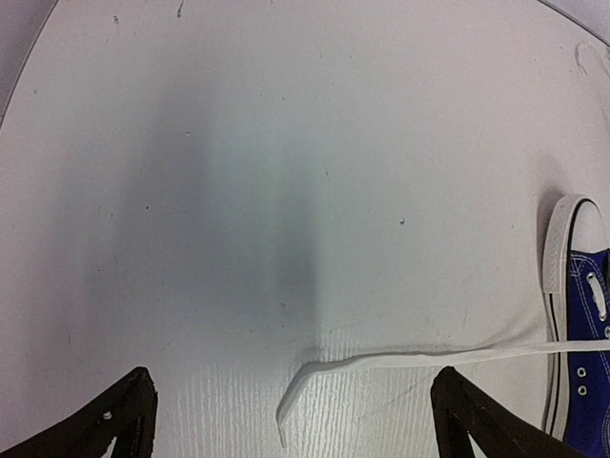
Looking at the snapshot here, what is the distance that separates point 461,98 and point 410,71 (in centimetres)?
5.4

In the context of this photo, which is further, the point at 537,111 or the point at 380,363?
the point at 537,111

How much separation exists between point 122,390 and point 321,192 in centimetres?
17.2

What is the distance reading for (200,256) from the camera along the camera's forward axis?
20.0 cm

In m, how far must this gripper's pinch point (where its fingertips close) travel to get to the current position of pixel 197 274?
0.123

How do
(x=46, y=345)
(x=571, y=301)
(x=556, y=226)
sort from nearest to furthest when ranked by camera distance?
(x=46, y=345) → (x=571, y=301) → (x=556, y=226)

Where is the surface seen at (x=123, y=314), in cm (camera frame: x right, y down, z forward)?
(-11.3, 6.0, 18.6)

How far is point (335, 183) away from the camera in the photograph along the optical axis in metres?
0.220

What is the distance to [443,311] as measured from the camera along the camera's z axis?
0.212 meters

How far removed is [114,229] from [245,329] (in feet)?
0.361

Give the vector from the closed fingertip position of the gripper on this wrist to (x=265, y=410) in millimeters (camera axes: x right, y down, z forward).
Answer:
(-21, 70, 92)

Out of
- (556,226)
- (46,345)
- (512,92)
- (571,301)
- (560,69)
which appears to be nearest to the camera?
(46,345)

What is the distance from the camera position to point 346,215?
0.712 ft

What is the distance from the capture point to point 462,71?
0.260m

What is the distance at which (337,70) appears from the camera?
24.0 centimetres

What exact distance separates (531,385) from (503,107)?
0.260 meters

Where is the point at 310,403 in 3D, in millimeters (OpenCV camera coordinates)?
(9, 117, 190)

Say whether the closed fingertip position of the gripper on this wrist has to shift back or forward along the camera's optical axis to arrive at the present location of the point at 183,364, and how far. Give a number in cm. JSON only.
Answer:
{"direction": "forward", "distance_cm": 9.2}

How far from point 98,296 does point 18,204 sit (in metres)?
0.105

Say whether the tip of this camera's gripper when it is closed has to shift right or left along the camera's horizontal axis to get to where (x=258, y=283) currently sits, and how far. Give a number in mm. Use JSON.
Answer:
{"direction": "left", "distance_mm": 24}

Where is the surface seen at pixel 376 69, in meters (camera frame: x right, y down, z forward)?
(0.067, -0.128, 0.245)

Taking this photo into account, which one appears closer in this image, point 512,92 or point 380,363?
point 380,363

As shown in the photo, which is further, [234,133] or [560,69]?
[560,69]

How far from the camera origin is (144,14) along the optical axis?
0.232m

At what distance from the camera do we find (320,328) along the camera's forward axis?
0.658 feet

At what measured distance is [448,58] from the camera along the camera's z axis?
26.1cm

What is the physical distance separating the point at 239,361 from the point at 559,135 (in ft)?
1.249
